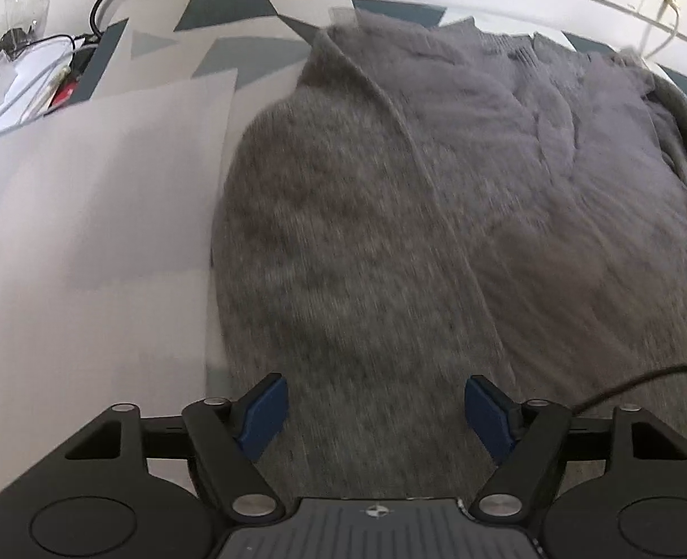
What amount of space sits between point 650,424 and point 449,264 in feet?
0.460

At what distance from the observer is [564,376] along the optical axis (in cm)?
17.5

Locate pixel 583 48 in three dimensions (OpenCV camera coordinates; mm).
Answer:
(291, -289, 399)

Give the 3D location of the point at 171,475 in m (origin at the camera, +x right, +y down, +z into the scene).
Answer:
(-0.072, 0.079, 0.149)

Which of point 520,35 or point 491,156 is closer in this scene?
point 491,156

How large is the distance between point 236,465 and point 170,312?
13.7 cm

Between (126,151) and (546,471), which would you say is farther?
(126,151)

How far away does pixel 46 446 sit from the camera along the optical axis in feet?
0.494

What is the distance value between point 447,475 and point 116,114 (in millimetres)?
329

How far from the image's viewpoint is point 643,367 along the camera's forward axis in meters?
0.175

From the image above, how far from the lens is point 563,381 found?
0.569 feet

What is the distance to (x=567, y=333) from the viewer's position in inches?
7.26

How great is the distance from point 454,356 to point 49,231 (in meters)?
0.246

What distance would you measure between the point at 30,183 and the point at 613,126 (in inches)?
17.61

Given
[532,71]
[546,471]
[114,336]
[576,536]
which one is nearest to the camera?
[576,536]

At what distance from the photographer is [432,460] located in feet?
0.510

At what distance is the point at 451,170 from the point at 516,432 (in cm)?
18.3

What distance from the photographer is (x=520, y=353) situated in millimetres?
181

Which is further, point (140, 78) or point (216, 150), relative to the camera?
point (140, 78)

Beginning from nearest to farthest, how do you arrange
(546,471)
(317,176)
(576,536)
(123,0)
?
(576,536) → (546,471) → (317,176) → (123,0)

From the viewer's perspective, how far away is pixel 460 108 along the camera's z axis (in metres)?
0.264

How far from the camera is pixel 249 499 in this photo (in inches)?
2.42

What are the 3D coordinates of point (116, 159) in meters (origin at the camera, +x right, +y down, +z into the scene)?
(-0.157, -0.082, 0.250)
